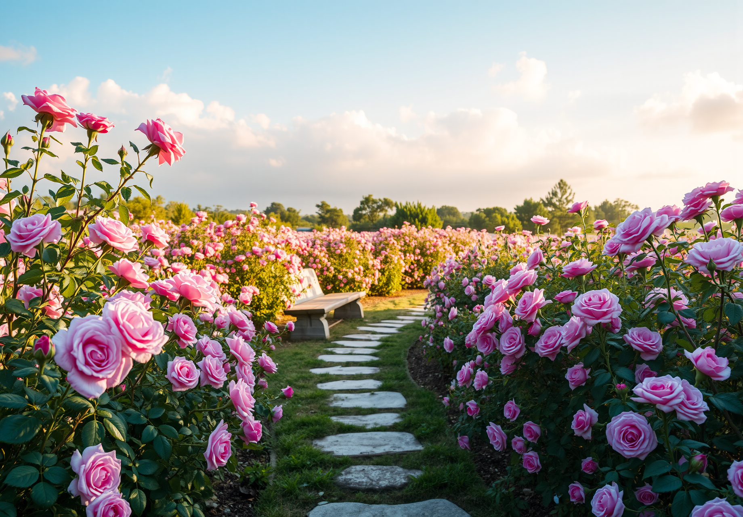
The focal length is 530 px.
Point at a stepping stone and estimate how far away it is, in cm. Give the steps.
Position in the image: (368, 444)
Edge pixels: (315, 446), (419, 442)
Size in pixels = √((419 - 315)² + (446 - 442)²) = 104 px
Physical size ≈ 62.7 cm
Distance = focal length × physical size / size in pixels = 530 × 62.7 / 104 = 319.5 cm
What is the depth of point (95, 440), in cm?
171.4
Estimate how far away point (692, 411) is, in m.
1.721
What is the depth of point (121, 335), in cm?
159.0
